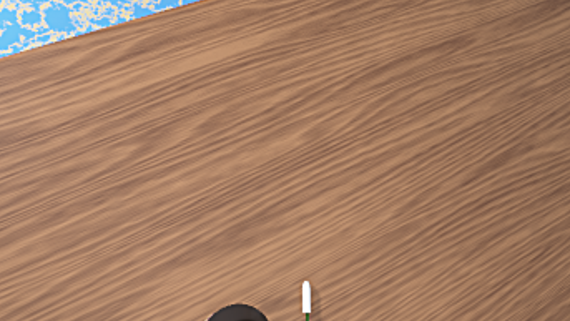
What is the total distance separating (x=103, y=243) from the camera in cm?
54.3

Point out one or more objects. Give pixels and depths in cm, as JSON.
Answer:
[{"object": "plug", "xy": [306, 301], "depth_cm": 55.6}]

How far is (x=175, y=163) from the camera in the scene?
0.594m

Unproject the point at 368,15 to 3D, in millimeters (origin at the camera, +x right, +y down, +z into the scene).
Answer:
(132, -228, 739)

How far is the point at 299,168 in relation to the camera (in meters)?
0.625

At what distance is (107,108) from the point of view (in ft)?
1.973

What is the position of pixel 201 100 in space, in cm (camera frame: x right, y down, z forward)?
(-11.2, -8.0, 63.2)

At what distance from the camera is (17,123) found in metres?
0.573

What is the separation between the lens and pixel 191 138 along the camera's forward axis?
61.0cm

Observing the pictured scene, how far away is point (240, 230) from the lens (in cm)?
58.0

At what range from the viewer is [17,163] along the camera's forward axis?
0.556 metres
